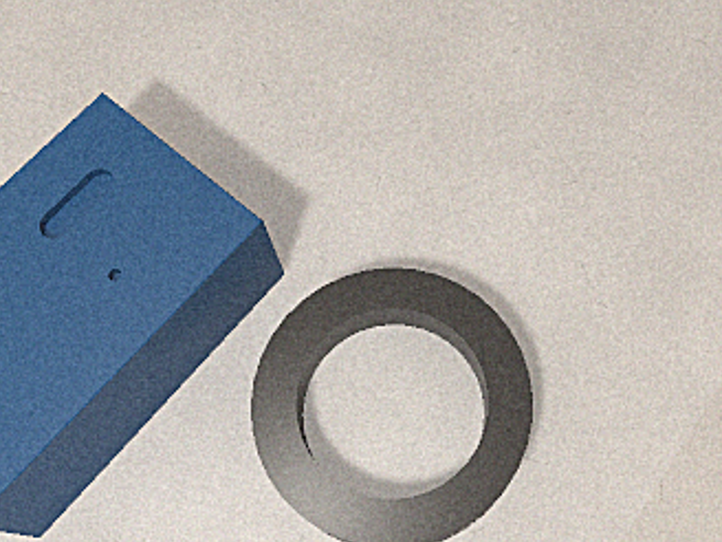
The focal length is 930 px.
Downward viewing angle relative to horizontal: 70°
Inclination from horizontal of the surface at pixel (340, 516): 0°
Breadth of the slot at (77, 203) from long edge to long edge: 0.5 inches
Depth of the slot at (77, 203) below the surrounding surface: 0.2 inches
